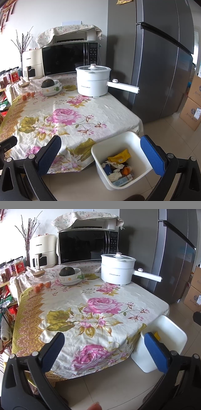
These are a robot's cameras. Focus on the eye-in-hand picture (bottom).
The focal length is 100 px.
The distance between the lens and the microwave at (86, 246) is 57.1 centimeters.
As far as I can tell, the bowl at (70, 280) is 54.3 centimeters from the camera.
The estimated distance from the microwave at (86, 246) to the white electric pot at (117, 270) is 30.6 centimeters.
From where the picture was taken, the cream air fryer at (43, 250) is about 52.5 centimeters away.
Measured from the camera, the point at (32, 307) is 40.5 centimeters away.
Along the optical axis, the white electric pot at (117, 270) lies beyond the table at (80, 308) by 10.3 centimeters.
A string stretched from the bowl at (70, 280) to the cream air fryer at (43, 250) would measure 36.4 centimeters.
